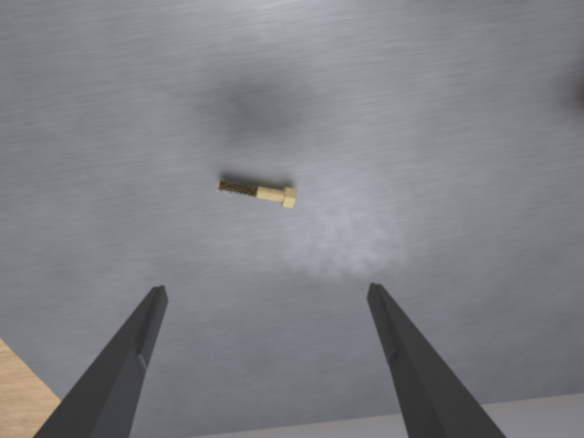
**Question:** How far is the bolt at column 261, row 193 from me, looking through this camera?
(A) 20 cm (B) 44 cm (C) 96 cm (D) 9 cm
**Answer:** A

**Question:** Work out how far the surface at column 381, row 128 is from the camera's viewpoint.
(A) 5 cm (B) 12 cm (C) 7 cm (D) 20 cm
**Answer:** D

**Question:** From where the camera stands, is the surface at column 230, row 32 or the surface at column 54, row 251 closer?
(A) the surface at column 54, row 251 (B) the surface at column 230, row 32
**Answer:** B

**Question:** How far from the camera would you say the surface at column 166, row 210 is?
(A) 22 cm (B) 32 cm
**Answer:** A

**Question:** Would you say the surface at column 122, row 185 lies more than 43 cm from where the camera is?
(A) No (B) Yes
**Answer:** A

